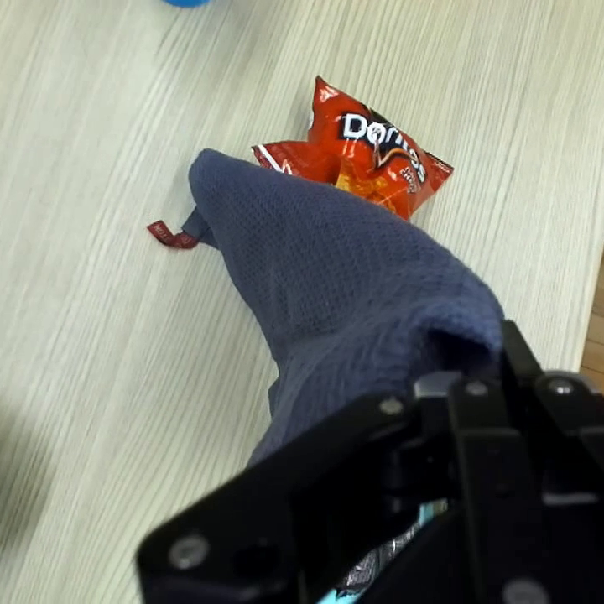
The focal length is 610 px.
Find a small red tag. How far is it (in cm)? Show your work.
Location: (183, 242)
Edge pixels: (148, 225), (191, 248)
Size in the image = √((191 − 148)² + (248 − 225)²) = 49 px
Real size ≈ 3.7 cm
Depth = focal length × real size ÷ size in the image = 610 × 3.7 ÷ 49 = 46.1 cm
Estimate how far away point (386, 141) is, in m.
0.460
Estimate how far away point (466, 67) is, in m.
0.542
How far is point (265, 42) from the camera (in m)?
0.517
